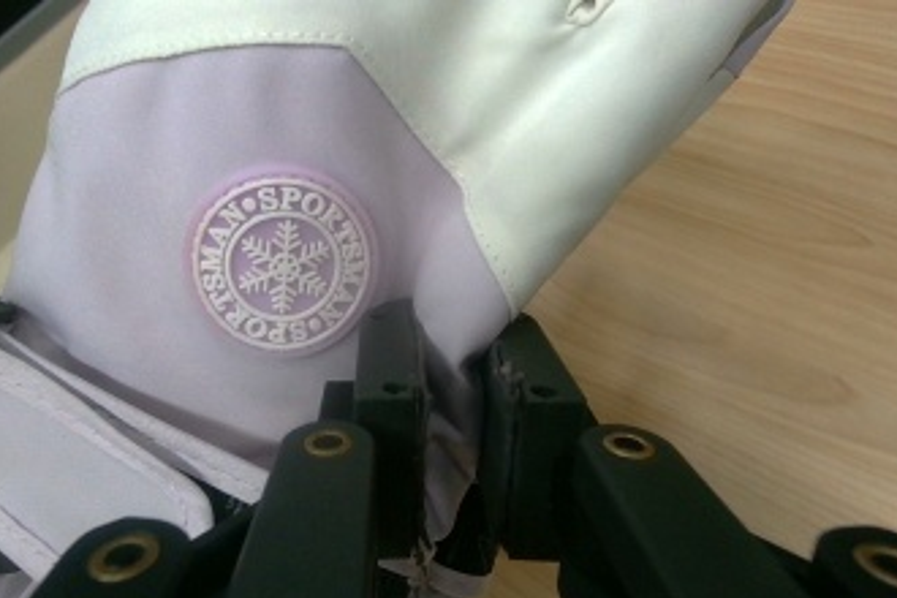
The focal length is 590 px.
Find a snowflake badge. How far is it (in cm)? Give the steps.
Position in the image: (284, 237)
Opposite edges: (191, 265), (373, 265)
Span in the image = 373 - 191 = 182 px
Real span ~ 2.7 cm
Distance from the camera = focal length * real span / span in the image = 590 * 2.7 / 182 = 8.8 cm
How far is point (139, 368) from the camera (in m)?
0.094
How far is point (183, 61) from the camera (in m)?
0.081
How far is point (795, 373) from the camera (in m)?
0.210
